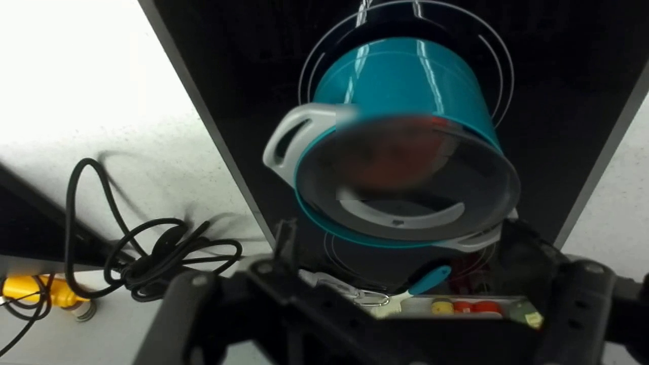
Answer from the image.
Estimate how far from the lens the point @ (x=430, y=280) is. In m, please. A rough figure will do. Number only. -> 0.42
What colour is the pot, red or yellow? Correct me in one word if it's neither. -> Teal
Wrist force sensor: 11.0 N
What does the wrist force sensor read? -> The wrist force sensor reads 11.0 N.
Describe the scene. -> A teal pot with pale handles and a see-through lid sits on a black glass cooktop, with something reddish visible through the lid. A tangled black cable and a yellow object lie on the light surface to the left. Dark gripper parts are at the bottom, with some utensils and small colourful items beyond them.
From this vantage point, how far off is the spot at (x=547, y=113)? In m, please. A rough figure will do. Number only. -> 0.25
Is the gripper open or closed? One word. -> Open
